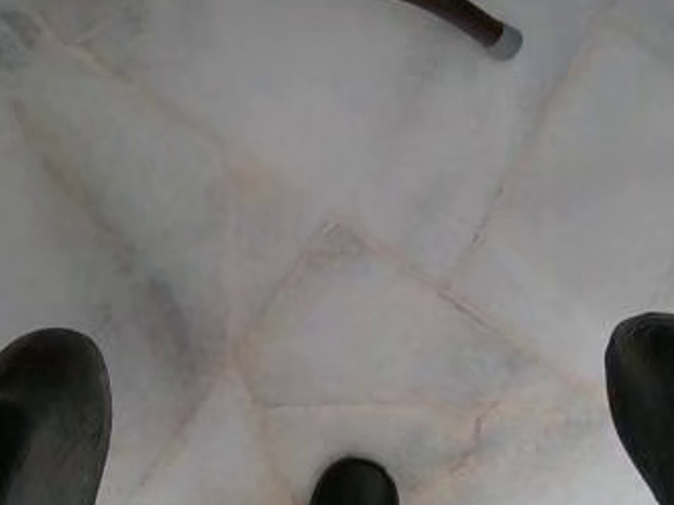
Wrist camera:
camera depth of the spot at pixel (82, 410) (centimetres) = 9.0
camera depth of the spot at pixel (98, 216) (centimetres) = 68.9
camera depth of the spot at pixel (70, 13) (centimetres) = 72.4
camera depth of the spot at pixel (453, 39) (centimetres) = 71.0
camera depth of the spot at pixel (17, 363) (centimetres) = 8.8
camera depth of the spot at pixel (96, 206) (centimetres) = 69.0
